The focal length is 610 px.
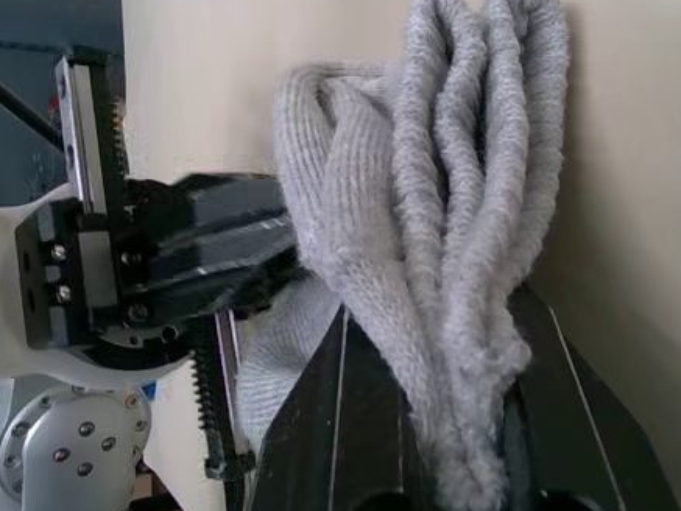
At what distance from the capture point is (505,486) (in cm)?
6.1

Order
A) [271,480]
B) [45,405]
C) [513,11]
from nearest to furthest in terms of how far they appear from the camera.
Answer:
[271,480] < [513,11] < [45,405]

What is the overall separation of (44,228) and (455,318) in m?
0.130

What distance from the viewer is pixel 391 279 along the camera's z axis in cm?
7.2

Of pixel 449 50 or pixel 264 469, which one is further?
pixel 449 50

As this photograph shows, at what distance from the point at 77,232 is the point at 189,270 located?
3.1 cm

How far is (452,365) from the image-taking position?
0.066m

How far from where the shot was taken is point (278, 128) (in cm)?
9.3

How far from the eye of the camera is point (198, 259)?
146mm

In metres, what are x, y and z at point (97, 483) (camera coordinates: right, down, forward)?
(-0.103, 0.097, 0.275)

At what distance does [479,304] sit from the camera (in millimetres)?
68

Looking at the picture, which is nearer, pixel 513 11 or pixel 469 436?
pixel 469 436

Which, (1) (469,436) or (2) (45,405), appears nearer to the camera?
(1) (469,436)

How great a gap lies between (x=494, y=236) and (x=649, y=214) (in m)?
0.027

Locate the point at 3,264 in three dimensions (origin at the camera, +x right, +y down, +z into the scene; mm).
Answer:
(-96, 2, 184)

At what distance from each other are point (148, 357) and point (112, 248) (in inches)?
1.77

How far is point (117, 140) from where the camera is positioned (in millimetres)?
157

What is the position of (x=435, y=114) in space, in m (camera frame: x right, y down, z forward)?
(0.014, -0.020, 0.086)

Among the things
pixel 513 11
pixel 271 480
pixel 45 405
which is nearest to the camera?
pixel 271 480

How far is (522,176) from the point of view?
7.6 cm

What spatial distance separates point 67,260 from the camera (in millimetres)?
158

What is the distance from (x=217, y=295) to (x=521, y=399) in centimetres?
9.7
